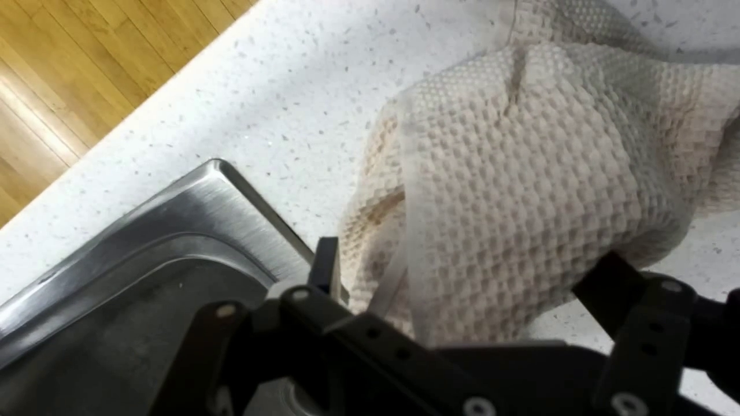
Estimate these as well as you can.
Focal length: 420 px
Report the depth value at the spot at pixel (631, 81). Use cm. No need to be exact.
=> About 15 cm.
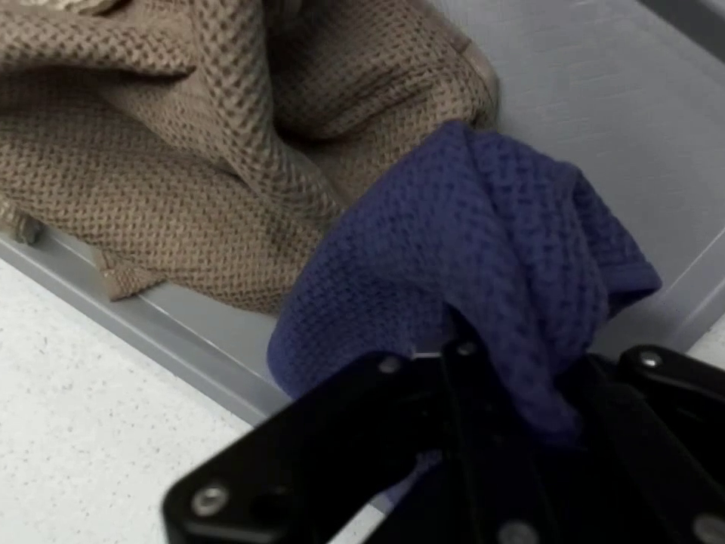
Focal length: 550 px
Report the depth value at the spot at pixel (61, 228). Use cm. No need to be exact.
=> About 27 cm.
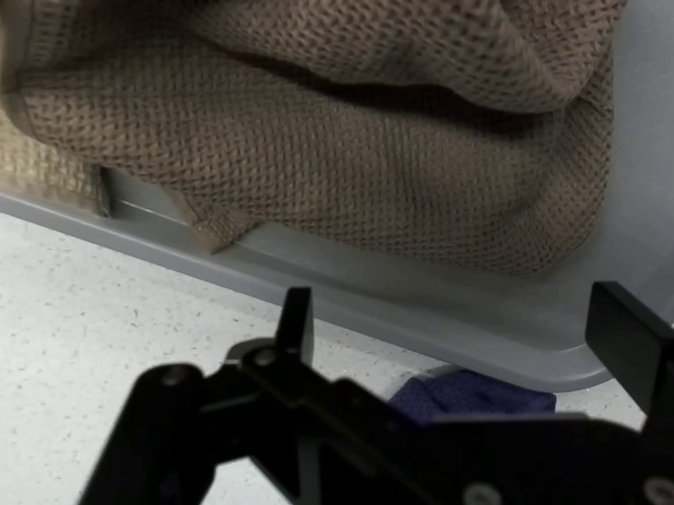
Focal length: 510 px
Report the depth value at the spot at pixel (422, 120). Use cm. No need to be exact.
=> About 23 cm.
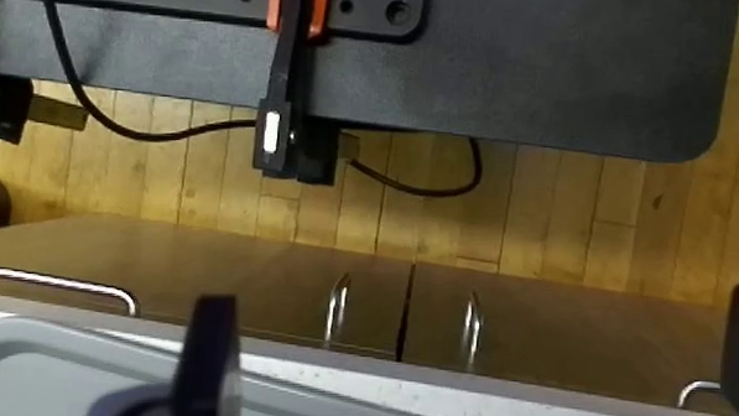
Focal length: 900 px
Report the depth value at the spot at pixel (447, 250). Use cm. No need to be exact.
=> About 129 cm.
